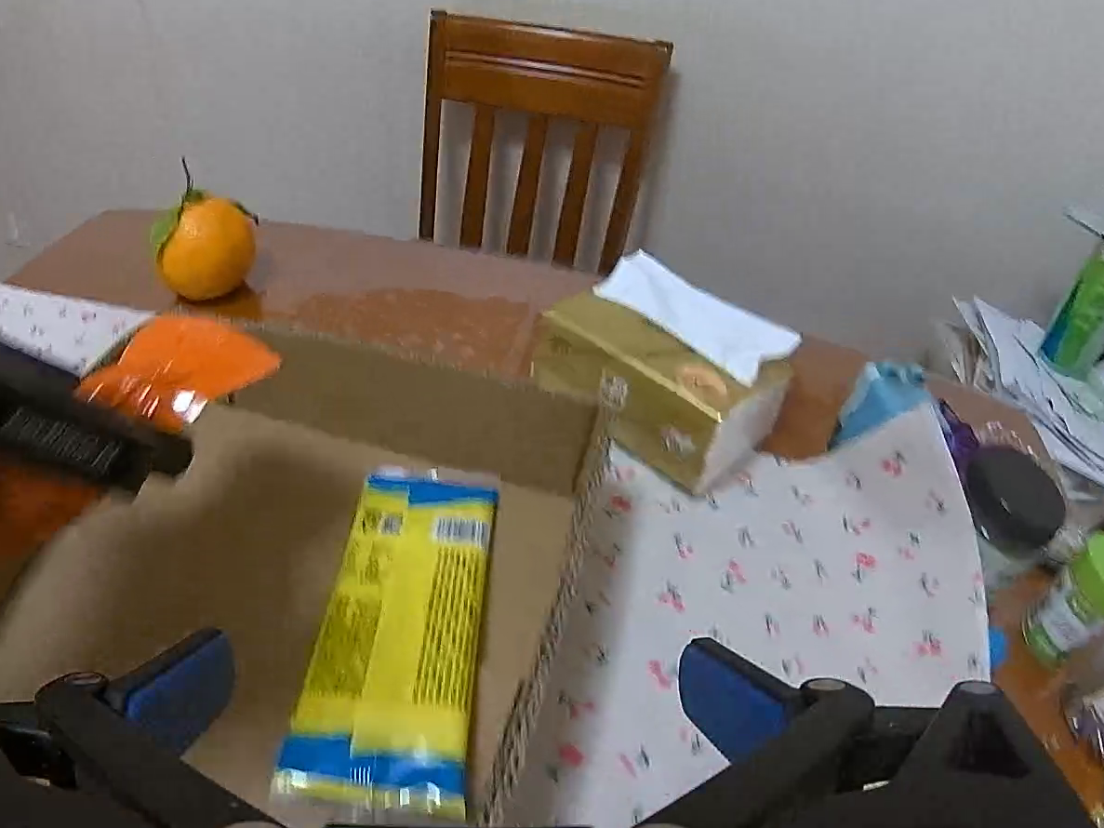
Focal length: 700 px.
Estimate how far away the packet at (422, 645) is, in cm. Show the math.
True size ≈ 6.6 cm
Endpoints: (318, 634), (480, 651)
Apparent size = √((480 - 318)² + (651 - 634)²) = 163 px
Depth = focal length · true size / apparent size = 700 · 6.6 / 163 = 28.3 cm
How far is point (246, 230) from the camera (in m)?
0.488
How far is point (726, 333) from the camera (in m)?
0.395
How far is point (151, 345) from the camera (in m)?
0.259
